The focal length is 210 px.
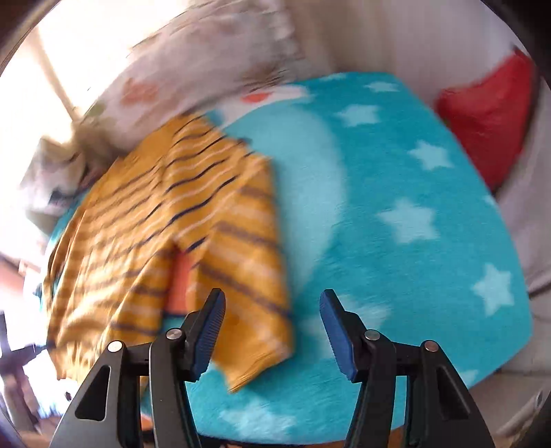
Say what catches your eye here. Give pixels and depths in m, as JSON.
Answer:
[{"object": "sleeve cuff", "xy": [255, 352], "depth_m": 0.149}]

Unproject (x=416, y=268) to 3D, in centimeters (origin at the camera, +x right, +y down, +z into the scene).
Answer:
(12.7, 2.8, 15.3)

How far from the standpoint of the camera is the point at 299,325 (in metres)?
0.164

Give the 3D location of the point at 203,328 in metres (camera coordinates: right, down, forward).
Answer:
(-0.029, 0.038, 0.080)

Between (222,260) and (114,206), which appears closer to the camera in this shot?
(222,260)

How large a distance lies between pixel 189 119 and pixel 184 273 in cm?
28.3

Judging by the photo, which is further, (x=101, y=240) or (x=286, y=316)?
(x=101, y=240)

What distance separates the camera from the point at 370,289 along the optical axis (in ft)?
0.522

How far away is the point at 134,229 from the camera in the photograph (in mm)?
273

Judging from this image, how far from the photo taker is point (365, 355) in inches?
2.53

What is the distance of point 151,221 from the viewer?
10.20 inches

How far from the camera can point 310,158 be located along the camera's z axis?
9.12 inches

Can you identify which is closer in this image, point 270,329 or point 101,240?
point 270,329

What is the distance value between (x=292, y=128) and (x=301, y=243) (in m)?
0.170

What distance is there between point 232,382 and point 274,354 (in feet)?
0.148

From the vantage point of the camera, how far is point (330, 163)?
222mm

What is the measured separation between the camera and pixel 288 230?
20.3 cm

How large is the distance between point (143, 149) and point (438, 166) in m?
0.534
